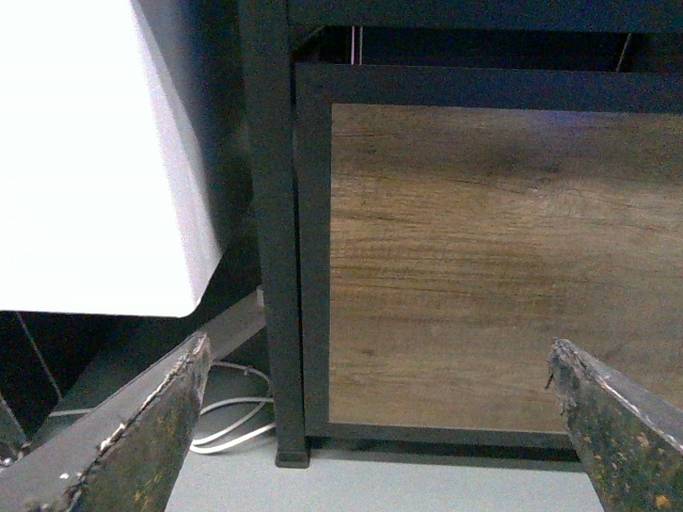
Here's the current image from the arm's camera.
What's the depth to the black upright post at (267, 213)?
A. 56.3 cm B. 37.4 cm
B.
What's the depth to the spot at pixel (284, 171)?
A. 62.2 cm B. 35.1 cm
B.
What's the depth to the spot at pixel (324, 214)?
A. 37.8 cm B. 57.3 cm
A.
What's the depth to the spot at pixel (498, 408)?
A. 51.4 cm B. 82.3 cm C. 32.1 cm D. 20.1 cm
A.
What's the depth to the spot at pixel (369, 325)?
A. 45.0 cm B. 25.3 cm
A.
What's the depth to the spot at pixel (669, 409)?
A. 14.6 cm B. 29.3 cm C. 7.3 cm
C.
